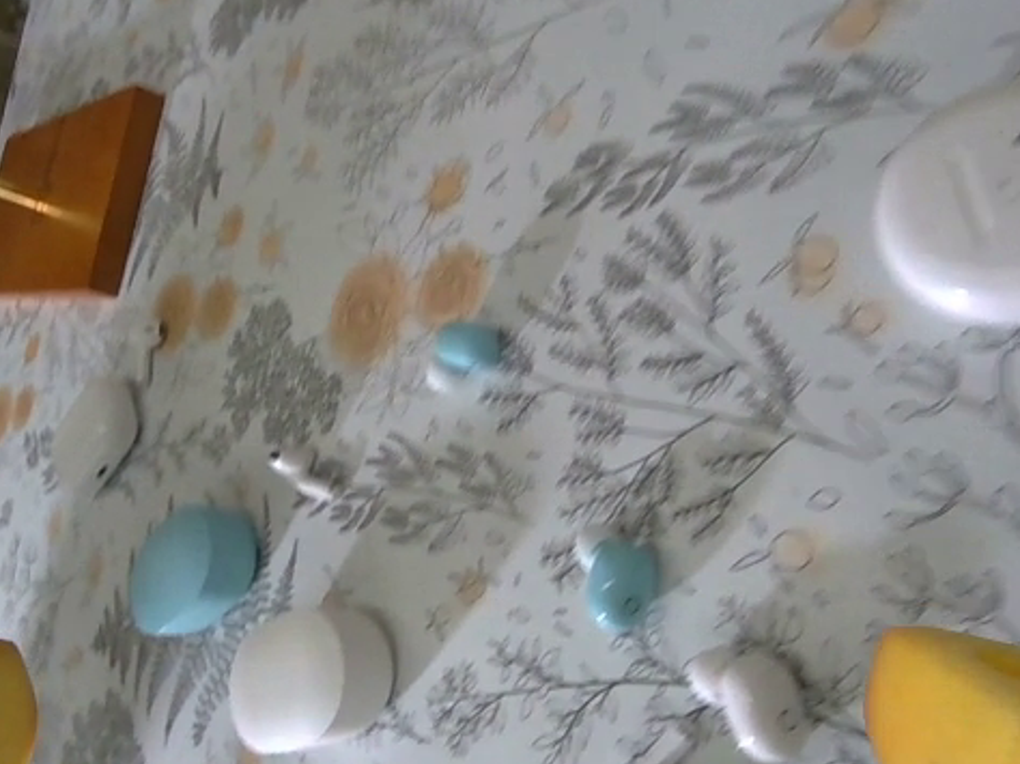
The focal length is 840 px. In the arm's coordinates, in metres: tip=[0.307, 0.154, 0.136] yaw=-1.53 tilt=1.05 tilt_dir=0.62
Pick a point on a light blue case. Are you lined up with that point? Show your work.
Light blue case: pixel (194, 571)
Spot straight below the gripper: (844, 672)
Offset right in the image ~ -0.212 m
Offset up in the image ~ 0.040 m
Image right, in the arm's axes = (cos(yaw), sin(yaw)) = (cos(-1.53), sin(-1.53)) = (0.041, -0.999)
Image up, in the arm's axes = (-sin(yaw), cos(yaw)) = (0.999, 0.041)
Move = offset right * image right + offset up * image up = -0.212 * (0.041, -0.999) + 0.040 * (0.999, 0.041) = (0.031, 0.213) m
New position = tip + move = (0.307, 0.154) + (0.031, 0.213) = (0.338, 0.367) m
Distance to move = sqrt(0.031**2 + 0.213**2) = 0.215 m
Lined up (within 0.02 m)? 0.215 >= 0.02, so no
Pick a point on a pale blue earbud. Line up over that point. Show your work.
Pale blue earbud: pixel (622, 579)
Spot straight below the gripper: (844, 672)
Offset right in the image ~ -0.044 m
Offset up in the image ~ 0.023 m
Image right, in the arm's axes = (cos(yaw), sin(yaw)) = (cos(-1.53), sin(-1.53)) = (0.041, -0.999)
Image up, in the arm's axes = (-sin(yaw), cos(yaw)) = (0.999, 0.041)
Move = offset right * image right + offset up * image up = -0.044 * (0.041, -0.999) + 0.023 * (0.999, 0.041) = (0.021, 0.045) m
New position = tip + move = (0.307, 0.154) + (0.021, 0.045) = (0.328, 0.199) m
Distance to move = sqrt(0.021**2 + 0.045**2) = 0.050 m
Lined up before moving (within 0.02 m)? 0.050 >= 0.02, so no
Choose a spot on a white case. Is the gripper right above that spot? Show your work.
White case: pixel (310, 676)
Spot straight below the gripper: (844, 672)
Offset right in the image ~ -0.149 m
Offset up in the image ~ 0.003 m
Image right, in the arm's axes = (cos(yaw), sin(yaw)) = (cos(-1.53), sin(-1.53)) = (0.041, -0.999)
Image up, in the arm's axes = (-sin(yaw), cos(yaw)) = (0.999, 0.041)
Move = offset right * image right + offset up * image up = -0.149 * (0.041, -0.999) + 0.003 * (0.999, 0.041) = (-0.003, 0.149) m
New position = tip + move = (0.307, 0.154) + (-0.003, 0.149) = (0.304, 0.303) m
Distance to move = sqrt((-0.003)**2 + 0.149**2) = 0.149 m
Lined up (within 0.02 m)? 0.149 >= 0.02, so no
